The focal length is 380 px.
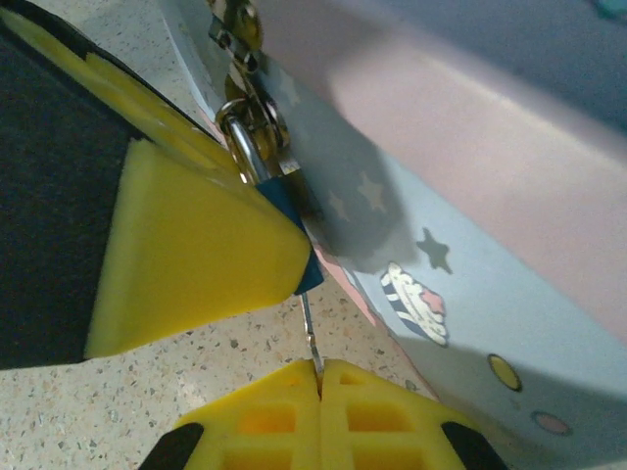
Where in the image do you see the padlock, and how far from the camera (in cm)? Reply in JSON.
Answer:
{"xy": [286, 199], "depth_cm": 8.1}

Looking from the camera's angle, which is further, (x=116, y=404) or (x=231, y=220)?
(x=116, y=404)

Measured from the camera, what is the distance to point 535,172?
3.3cm

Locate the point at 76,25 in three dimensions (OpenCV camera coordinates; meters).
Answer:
(-0.195, -0.175, 0.311)

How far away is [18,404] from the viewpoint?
0.182 m

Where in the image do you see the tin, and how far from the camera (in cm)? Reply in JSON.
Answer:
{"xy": [459, 225], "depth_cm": 4.6}

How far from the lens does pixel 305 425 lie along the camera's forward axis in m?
0.063

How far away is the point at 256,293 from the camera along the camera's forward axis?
0.074 m

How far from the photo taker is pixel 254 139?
0.084 meters

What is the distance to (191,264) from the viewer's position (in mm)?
61

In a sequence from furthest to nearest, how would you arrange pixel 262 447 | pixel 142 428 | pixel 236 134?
pixel 142 428 → pixel 236 134 → pixel 262 447

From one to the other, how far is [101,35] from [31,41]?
0.990 feet

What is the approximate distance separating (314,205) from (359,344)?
7.4cm

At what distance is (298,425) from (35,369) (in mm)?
185

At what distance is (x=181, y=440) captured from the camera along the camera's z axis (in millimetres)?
60

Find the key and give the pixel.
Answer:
(309, 331)

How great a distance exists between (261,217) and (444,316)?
0.034 meters

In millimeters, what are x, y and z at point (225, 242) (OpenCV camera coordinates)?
(-15, 1, 64)

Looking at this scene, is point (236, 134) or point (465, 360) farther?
point (236, 134)

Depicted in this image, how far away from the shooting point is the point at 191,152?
0.229 feet
